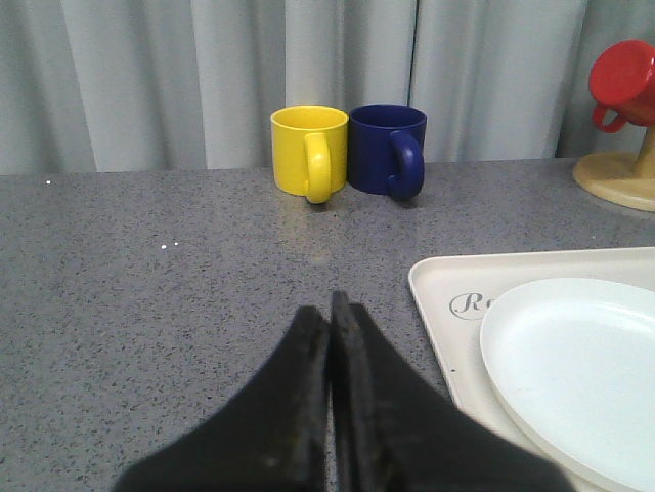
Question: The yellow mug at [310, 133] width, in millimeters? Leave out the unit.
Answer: 82

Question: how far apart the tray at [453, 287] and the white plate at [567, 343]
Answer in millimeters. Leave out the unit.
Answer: 95

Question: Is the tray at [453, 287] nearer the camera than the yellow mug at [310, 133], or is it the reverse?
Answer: tray

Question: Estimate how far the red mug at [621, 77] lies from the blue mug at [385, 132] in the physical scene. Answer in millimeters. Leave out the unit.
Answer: 234

